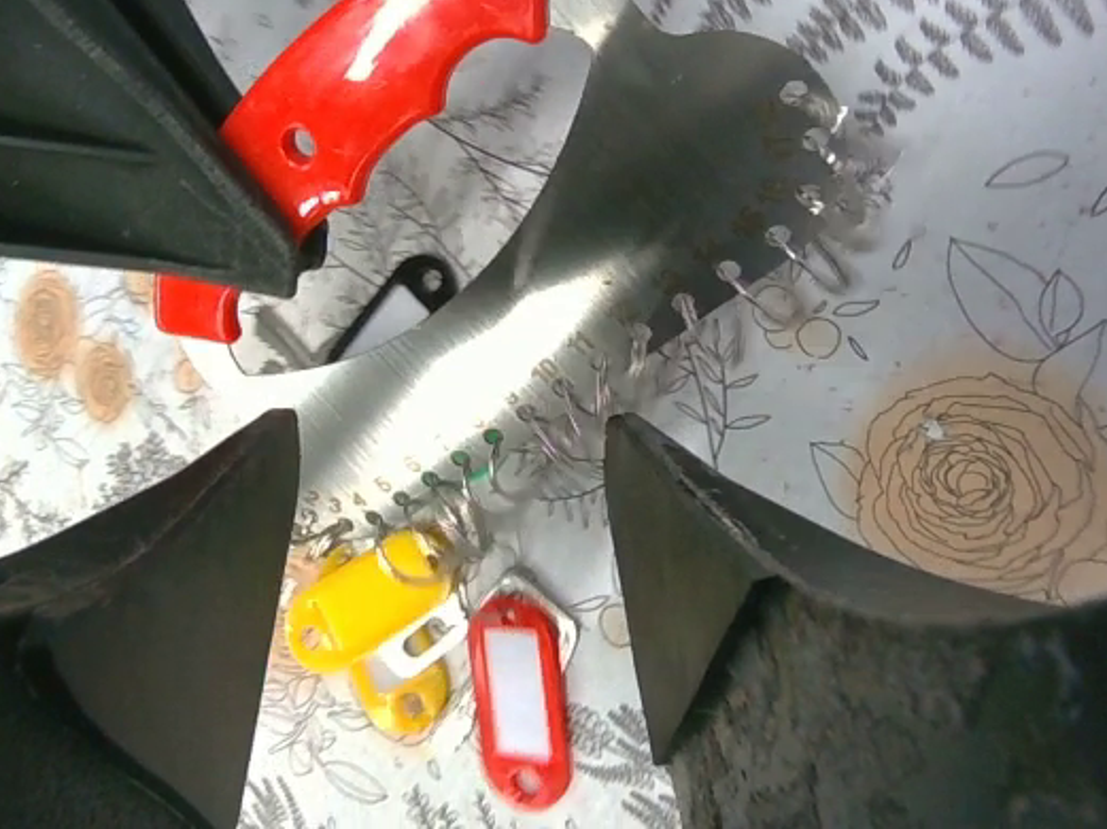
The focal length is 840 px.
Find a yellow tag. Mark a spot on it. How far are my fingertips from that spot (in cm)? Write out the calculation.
Where the fingertips would meet: pixel (450, 432), depth ≈ 14.9 cm
Yellow tag: pixel (358, 604), depth ≈ 20.4 cm
Forward = object depth − fingertip depth = 20.4 − 14.9 = 5.5 cm
Right of the fingertips ≈ -2.3 cm
Down from the fingertips ≈ 4.9 cm
Total distance = √(forward² + right² + down²) = √(5.5² + (-2.3)² + 4.9²) = 7.7 cm
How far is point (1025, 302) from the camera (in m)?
0.147
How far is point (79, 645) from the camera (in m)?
0.063
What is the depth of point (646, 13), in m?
0.186
